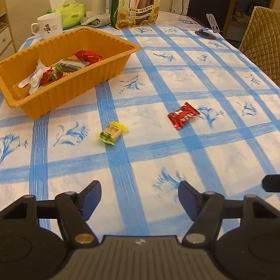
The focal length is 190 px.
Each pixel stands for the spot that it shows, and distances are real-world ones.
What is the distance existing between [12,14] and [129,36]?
1113 mm

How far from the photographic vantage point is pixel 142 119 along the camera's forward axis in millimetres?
316

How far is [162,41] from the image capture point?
0.542m

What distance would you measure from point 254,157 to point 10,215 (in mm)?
335

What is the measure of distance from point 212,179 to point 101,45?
1.251 feet

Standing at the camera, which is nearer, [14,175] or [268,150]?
[14,175]

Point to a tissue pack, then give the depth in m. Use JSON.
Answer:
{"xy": [68, 12], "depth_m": 0.559}

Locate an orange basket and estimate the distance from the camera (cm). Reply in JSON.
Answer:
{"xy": [84, 78], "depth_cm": 31.6}

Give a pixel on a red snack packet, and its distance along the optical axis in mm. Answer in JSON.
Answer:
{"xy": [182, 115], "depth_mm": 309}

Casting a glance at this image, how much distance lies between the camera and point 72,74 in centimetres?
27.7

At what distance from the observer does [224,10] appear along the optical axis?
933 mm

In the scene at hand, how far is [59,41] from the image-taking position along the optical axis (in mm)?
398

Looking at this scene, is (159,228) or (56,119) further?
(56,119)

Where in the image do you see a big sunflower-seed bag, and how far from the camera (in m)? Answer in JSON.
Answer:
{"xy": [136, 1], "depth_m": 0.531}

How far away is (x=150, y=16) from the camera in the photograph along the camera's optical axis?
61.5 cm

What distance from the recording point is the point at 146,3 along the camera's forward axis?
1.824 feet

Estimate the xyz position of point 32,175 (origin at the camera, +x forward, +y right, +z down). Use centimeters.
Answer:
(23.4, -15.2, 5.1)

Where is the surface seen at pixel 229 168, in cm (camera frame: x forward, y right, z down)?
(26.8, 13.7, 4.4)

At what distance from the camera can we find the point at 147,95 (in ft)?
1.170

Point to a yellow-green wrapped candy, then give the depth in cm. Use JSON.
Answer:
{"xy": [112, 133], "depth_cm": 27.8}

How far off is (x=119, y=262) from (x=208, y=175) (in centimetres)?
23.4

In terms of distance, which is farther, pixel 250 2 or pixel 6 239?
pixel 250 2

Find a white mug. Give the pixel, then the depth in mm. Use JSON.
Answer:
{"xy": [48, 27], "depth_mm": 477}
